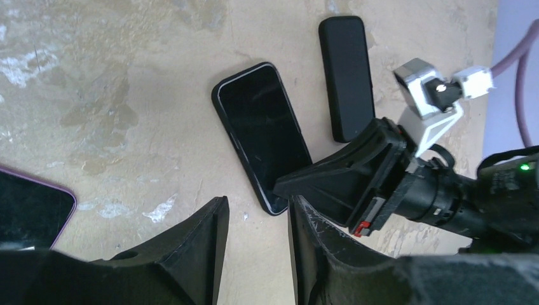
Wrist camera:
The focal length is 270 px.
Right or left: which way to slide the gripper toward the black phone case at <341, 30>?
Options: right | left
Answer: right
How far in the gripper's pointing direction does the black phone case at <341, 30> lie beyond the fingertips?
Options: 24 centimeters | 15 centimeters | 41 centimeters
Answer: 24 centimeters
